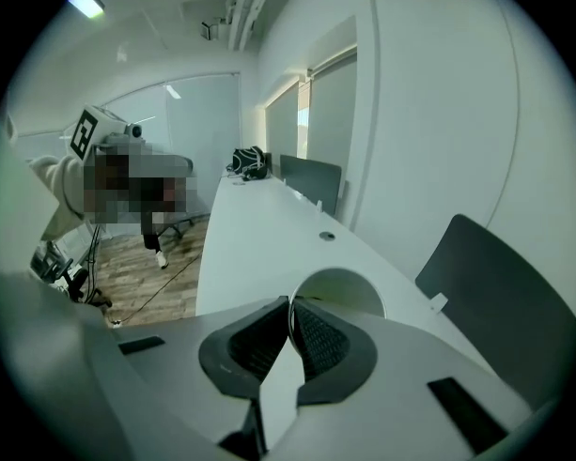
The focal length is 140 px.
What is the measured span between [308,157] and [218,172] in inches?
68.12

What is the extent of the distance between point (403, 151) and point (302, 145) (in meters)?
1.04

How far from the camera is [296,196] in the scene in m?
0.94

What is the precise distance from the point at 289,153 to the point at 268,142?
898 millimetres

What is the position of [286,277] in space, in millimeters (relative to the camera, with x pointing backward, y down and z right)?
(-387, 132, -5)

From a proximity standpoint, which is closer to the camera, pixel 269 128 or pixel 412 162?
pixel 412 162

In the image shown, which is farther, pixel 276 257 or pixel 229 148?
pixel 229 148

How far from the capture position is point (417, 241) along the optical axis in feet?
1.24

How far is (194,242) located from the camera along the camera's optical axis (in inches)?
66.73

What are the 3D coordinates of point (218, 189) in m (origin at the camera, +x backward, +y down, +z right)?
(-1.135, -0.357, -0.604)

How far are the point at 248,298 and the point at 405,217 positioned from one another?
1.823ft

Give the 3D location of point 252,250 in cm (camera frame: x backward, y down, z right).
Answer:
(-48.2, 6.9, -12.4)

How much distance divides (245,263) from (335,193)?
0.46 m

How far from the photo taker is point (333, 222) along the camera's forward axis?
65.6 centimetres

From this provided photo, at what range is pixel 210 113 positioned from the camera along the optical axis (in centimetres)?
166.5

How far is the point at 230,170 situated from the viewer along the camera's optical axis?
73.17 inches

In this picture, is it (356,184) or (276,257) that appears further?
(356,184)

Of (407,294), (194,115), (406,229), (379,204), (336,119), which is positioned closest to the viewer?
(407,294)

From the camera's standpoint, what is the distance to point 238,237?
1.789 feet

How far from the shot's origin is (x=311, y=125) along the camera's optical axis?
1.02 metres

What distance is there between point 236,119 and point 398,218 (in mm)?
2565

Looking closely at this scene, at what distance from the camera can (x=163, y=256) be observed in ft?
4.39

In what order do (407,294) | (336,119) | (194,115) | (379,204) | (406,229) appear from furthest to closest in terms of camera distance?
(194,115) → (336,119) → (379,204) → (406,229) → (407,294)
